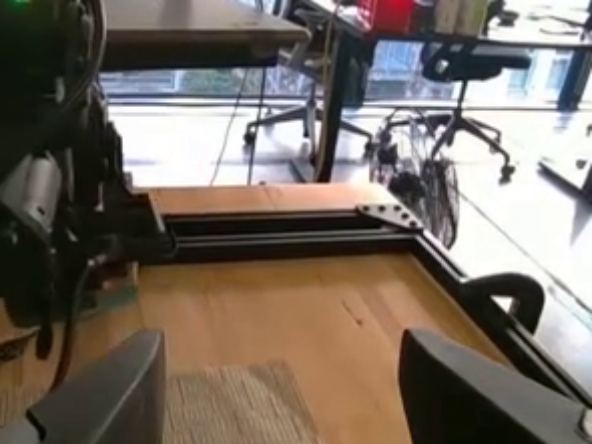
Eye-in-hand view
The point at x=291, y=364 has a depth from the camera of 528 mm.
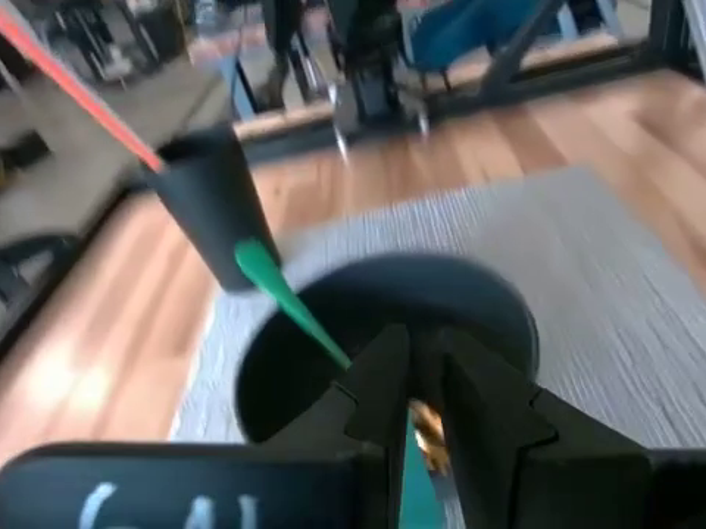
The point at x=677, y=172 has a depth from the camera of 407 mm.
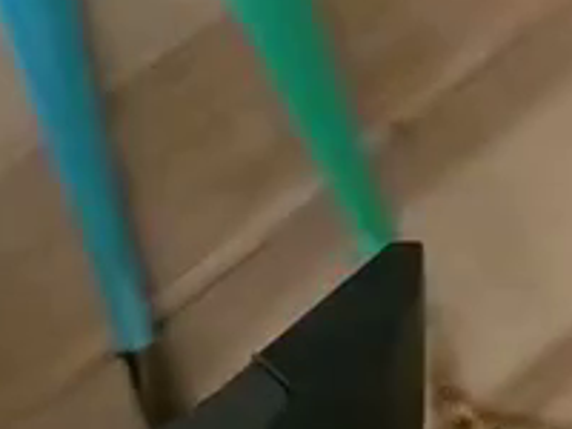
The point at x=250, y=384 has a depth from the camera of 72 mm.
